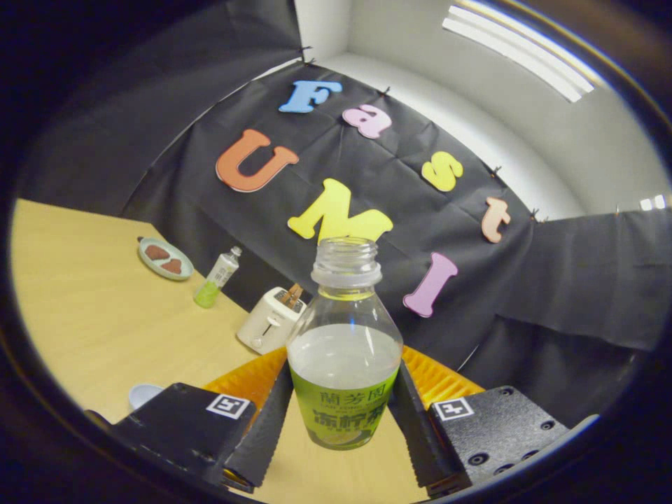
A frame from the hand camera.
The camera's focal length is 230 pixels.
**Could you estimate how far the ribbed orange coaster at <443, 381> is from the camera (m)? Digits only.**
0.078

**Report the depth value at the white toaster at <270, 323>. Give it in m. Digits only.**
0.486

**Camera-wise, the plate at <165, 260> or point <516, 310>, which is closer?**
plate at <165, 260>

**Camera-to-point <321, 202> range (m)? Digits only.**
0.846

**From this vantage point, how far off is point <276, 283> (m)? Digits only.**
0.783

